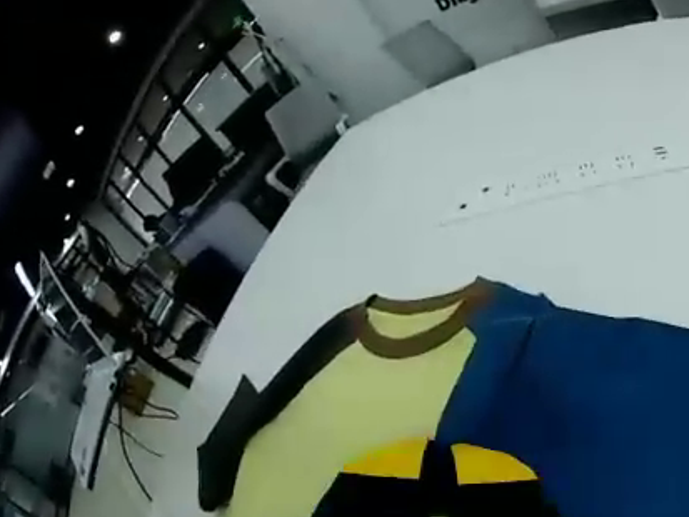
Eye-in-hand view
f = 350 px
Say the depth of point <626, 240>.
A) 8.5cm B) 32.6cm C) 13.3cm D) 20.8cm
D) 20.8cm
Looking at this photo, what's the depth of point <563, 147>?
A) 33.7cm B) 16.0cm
A) 33.7cm
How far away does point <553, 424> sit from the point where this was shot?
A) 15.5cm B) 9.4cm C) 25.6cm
A) 15.5cm
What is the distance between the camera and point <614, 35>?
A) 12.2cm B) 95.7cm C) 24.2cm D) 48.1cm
D) 48.1cm
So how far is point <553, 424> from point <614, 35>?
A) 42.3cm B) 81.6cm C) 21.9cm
B) 81.6cm
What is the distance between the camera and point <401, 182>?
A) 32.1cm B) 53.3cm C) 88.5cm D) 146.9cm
B) 53.3cm
